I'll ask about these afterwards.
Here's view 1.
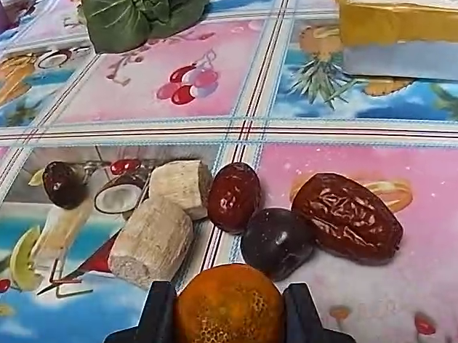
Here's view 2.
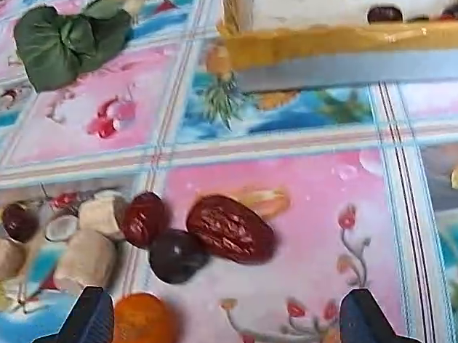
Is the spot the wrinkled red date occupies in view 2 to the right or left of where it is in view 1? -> Left
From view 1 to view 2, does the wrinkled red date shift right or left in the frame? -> Left
